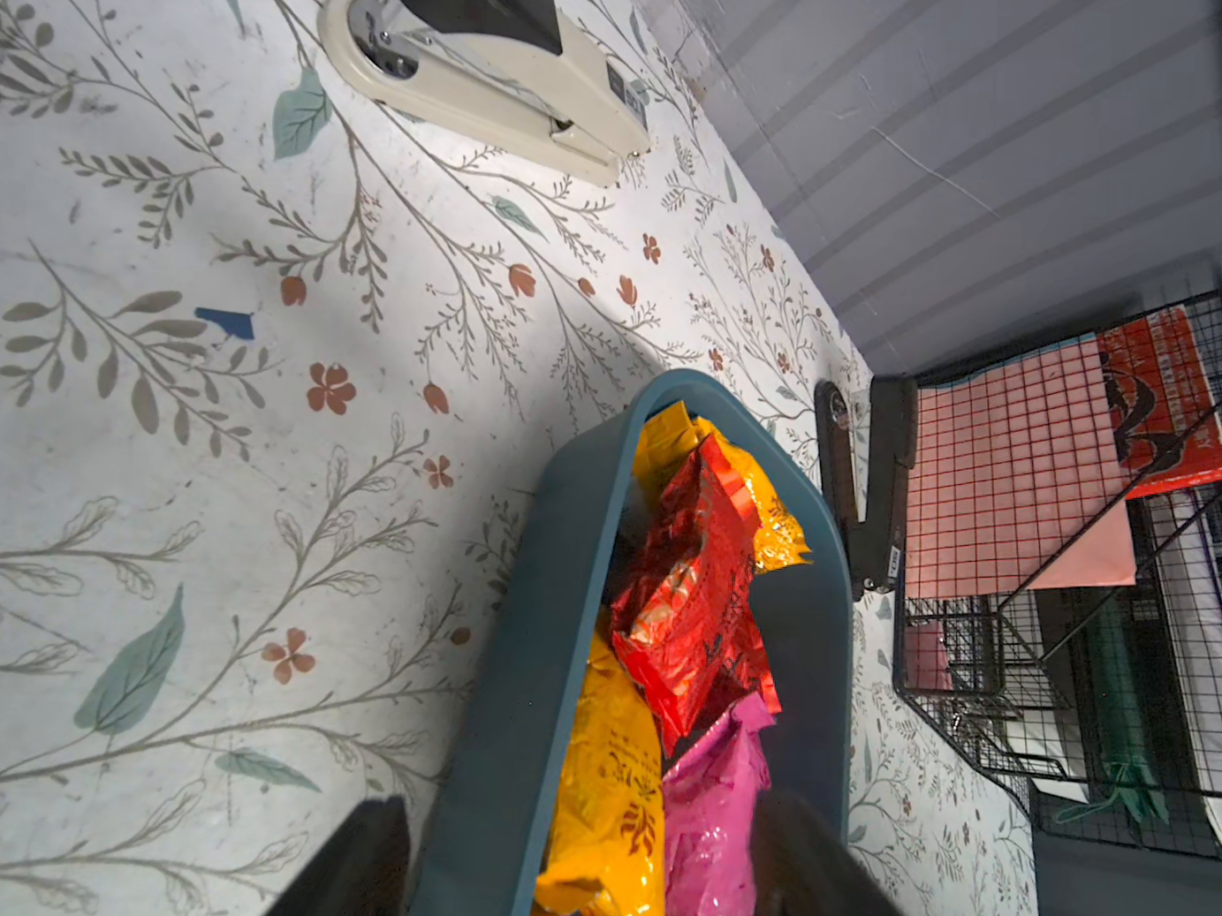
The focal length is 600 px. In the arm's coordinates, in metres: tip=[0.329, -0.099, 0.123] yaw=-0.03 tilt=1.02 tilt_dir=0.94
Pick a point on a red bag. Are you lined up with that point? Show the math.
Red bag: pixel (687, 638)
Where the gripper would land if lowered vertically: (318, 768)
Gap right in the image ≈ 0.093 m
Gap up in the image ≈ 0.035 m
Image right, in the arm's axes = (cos(yaw), sin(yaw)) = (cos(-0.03), sin(-0.03)) = (1.000, -0.030)
Image up, in the arm's axes = (-sin(yaw), cos(yaw)) = (0.030, 1.000)
Move = gap right · image right + gap up · image up = 0.093 · (1.000, -0.030) + 0.035 · (0.030, 1.000) = (0.094, 0.032) m
New position = tip + move = (0.329, -0.099) + (0.094, 0.032) = (0.423, -0.067) m
Distance to move = √(0.094² + 0.032²) = 0.099 m
Lined up (within 0.02 m)? 0.099 ≥ 0.02, so no
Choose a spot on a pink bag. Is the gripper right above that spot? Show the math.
Pink bag: pixel (710, 789)
Where the gripper would land if lowered vertically: (318, 768)
Gap right in the image ≈ 0.113 m
Gap up in the image ≈ -0.010 m
Image right, in the arm's axes = (cos(yaw), sin(yaw)) = (cos(-0.03), sin(-0.03)) = (1.000, -0.030)
Image up, in the arm's axes = (-sin(yaw), cos(yaw)) = (0.030, 1.000)
Move = gap right · image right + gap up · image up = 0.113 · (1.000, -0.030) + (-0.010) · (0.030, 1.000) = (0.113, -0.013) m
New position = tip + move = (0.329, -0.099) + (0.113, -0.013) = (0.442, -0.112) m
Distance to move = √(0.113² + (-0.013)²) = 0.114 m
Lined up (within 0.02 m)? 0.114 ≥ 0.02, so no
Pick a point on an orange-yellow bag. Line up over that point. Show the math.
Orange-yellow bag: pixel (604, 866)
Where the gripper would land if lowered vertically: (318, 768)
Gap right in the image ≈ 0.052 m
Gap up in the image ≈ -0.020 m
Image right, in the arm's axes = (cos(yaw), sin(yaw)) = (cos(-0.03), sin(-0.03)) = (1.000, -0.030)
Image up, in the arm's axes = (-sin(yaw), cos(yaw)) = (0.030, 1.000)
Move = gap right · image right + gap up · image up = 0.052 · (1.000, -0.030) + (-0.020) · (0.030, 1.000) = (0.051, -0.022) m
New position = tip + move = (0.329, -0.099) + (0.051, -0.022) = (0.380, -0.121) m
Distance to move = √(0.051² + (-0.022)²) = 0.056 m
Already lined up (within 0.02 m)? 0.056 ≥ 0.02, so no
